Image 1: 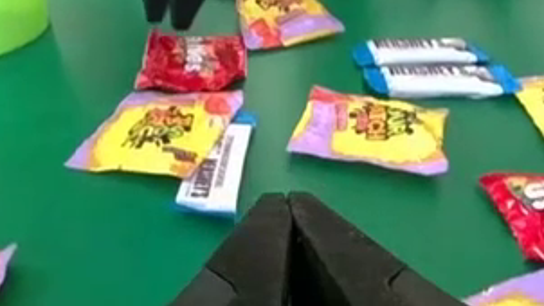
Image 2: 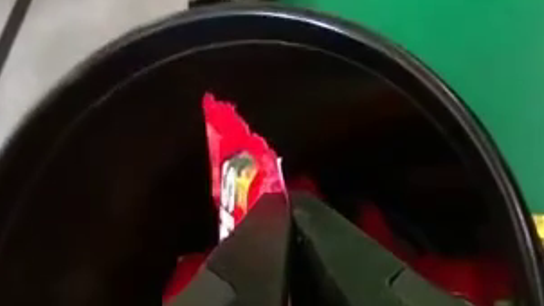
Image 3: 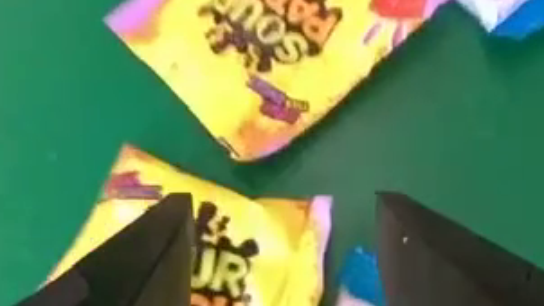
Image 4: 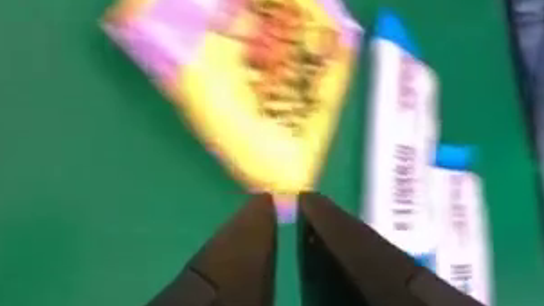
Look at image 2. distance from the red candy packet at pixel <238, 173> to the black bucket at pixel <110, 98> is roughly 55 millimeters
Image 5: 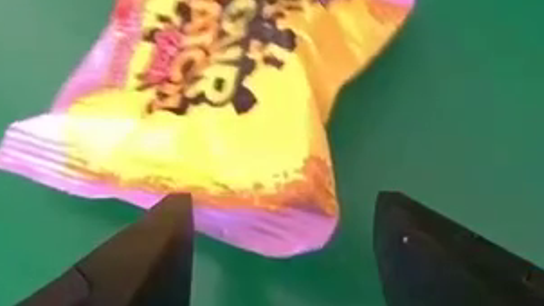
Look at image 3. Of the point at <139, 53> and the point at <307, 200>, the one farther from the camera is the point at <139, 53>.
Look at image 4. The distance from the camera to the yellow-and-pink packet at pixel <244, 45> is 151 millimeters.
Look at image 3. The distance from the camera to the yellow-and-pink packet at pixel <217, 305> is 145 millimeters.
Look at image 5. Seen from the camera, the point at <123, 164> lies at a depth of 113 millimeters.
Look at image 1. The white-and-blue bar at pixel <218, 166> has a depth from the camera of 299 millimeters.
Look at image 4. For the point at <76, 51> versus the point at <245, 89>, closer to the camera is the point at <76, 51>.
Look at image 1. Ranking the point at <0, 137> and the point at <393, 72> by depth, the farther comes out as the point at <393, 72>.
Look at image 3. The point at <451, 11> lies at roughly 178 millimeters from the camera.
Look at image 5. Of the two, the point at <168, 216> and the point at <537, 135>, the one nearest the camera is the point at <168, 216>.
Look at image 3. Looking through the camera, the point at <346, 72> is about 167 millimeters away.
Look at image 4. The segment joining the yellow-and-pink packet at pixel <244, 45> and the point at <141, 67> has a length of 28 millimeters.
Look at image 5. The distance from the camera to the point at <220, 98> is 113 millimeters.
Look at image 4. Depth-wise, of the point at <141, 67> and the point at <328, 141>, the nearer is the point at <141, 67>.
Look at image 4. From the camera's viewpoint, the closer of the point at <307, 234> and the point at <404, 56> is the point at <307, 234>.
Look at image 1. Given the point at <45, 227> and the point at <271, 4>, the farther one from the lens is the point at <271, 4>.
